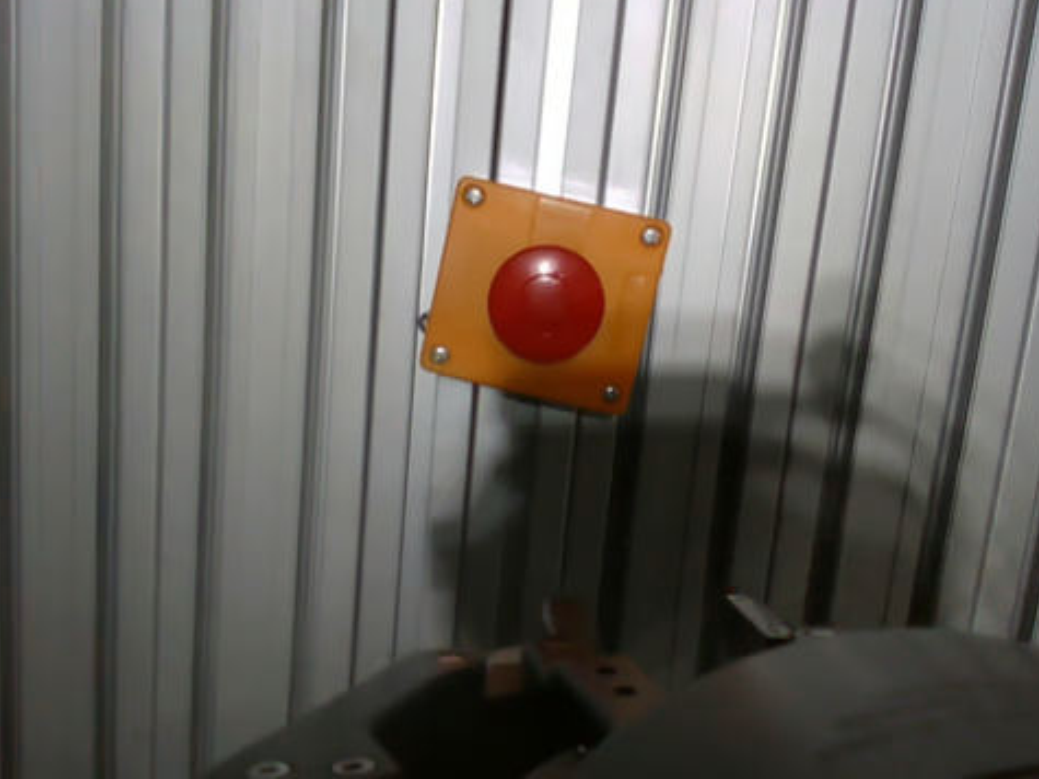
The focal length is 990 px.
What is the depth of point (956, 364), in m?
0.413
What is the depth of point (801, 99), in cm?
39.6
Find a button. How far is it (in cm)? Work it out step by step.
Location: (543, 303)
Edge pixels: (488, 304), (604, 304)
Size in pixels = 604 - 488 = 116 px
True size: about 3.9 cm
Depth = focal length * true size / size in pixels = 990 * 3.9 / 116 = 33.3 cm
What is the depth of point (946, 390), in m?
0.415
